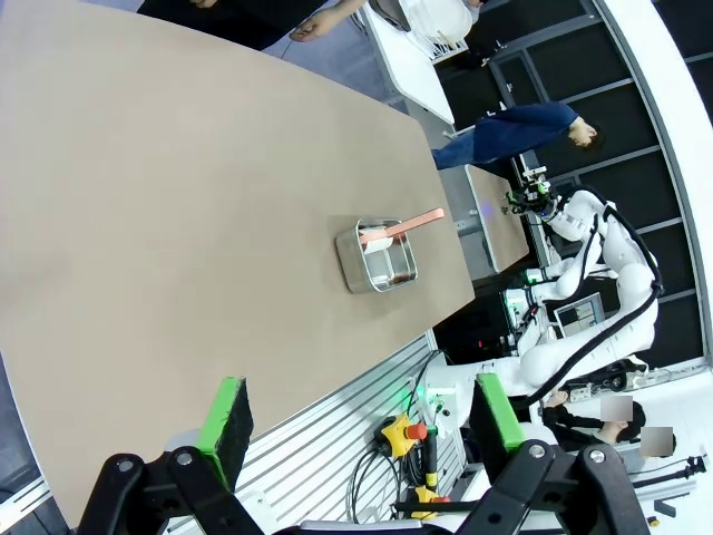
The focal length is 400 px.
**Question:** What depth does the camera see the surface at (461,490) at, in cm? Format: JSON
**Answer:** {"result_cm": 112.6}

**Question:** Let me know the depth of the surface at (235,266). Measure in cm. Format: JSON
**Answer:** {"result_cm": 49.9}

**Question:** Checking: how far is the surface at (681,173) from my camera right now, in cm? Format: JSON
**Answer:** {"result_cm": 317.4}

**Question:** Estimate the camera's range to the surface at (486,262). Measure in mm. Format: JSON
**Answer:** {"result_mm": 2082}

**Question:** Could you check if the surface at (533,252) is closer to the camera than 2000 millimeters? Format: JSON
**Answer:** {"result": false}

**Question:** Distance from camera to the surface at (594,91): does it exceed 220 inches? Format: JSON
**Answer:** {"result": false}

